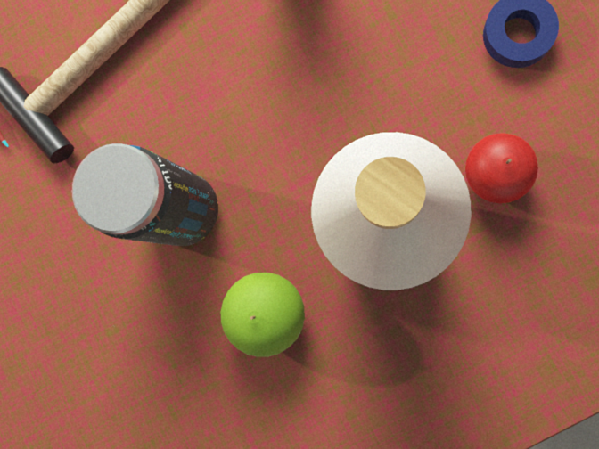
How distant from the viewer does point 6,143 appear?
61.5cm

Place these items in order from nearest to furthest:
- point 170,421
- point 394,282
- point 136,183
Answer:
point 394,282
point 136,183
point 170,421

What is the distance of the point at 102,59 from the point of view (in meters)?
0.598

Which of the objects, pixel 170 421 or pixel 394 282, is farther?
pixel 170 421

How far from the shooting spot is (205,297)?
1.898 ft

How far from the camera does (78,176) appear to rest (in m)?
0.446

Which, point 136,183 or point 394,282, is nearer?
point 394,282

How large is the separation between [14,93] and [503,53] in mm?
473

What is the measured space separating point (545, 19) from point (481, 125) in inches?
4.31

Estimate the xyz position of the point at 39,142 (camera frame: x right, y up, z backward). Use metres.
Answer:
(-0.254, 0.081, -0.591)

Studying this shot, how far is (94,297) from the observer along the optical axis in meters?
0.596

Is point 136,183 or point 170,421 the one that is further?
point 170,421

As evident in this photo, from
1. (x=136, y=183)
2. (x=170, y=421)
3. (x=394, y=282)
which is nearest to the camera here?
(x=394, y=282)

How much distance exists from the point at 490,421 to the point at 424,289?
132 mm

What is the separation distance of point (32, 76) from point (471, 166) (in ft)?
1.486

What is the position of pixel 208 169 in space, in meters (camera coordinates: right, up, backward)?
(-0.090, 0.054, -0.589)

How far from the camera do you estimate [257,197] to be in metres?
0.579

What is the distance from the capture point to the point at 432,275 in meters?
0.318

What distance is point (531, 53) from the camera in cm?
53.1

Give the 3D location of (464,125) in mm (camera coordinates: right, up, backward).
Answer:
(156, 94, -554)

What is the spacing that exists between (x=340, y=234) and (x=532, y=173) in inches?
10.43

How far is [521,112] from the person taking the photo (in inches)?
21.53

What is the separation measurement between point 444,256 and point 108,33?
43.4 centimetres
